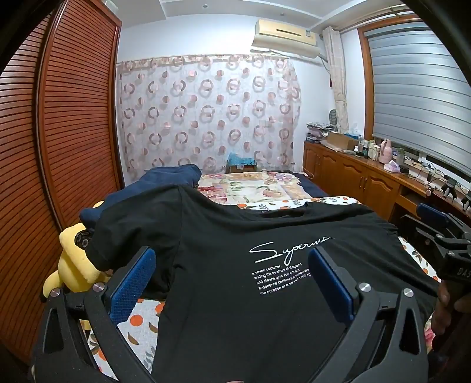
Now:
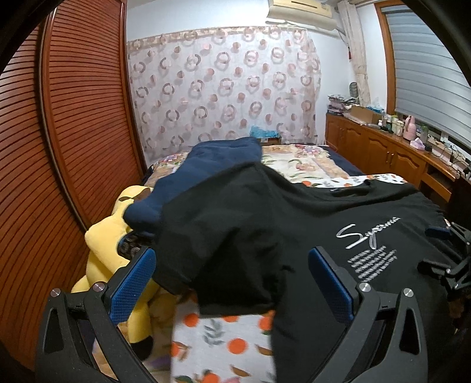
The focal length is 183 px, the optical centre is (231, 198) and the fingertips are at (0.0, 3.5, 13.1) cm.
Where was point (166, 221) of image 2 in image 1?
[100, 221]
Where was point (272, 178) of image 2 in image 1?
[196, 199]
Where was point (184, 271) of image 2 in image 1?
[104, 253]
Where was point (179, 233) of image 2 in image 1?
[106, 229]
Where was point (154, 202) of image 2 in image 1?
[101, 209]
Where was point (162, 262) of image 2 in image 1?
[93, 246]
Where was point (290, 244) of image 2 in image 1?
[192, 251]
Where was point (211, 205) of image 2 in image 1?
[133, 213]
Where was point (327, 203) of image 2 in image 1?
[249, 222]
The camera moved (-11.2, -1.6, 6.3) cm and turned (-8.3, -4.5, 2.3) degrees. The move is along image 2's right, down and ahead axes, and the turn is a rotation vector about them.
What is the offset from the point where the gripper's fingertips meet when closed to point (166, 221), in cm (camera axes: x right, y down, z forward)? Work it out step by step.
Same point in image 1: (100, 221)
Lens distortion: too large to triangulate
Depth by eye ≈ 18.6 cm
Right of the camera ≈ -7.0 cm
Down from the camera ≈ 2.5 cm
From the fingertips = (right, down, depth) - fingertips = (-7.0, 2.5, 18.6) - (0.0, 3.5, 13.1) = (-7.0, -1.0, 5.5) cm
Is that point where the fingertips would close? no
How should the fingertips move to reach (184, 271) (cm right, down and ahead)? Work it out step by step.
Same point in image 1: (104, 253)
Lens distortion: too large to triangulate
Depth by eye ≈ 16.2 cm
Right of the camera ≈ -4.6 cm
Down from the camera ≈ 7.1 cm
From the fingertips = (right, down, depth) - fingertips = (-4.6, 7.1, 16.2) - (0.0, 3.5, 13.1) = (-4.6, 3.6, 3.1) cm
Is that point where the fingertips would close? no
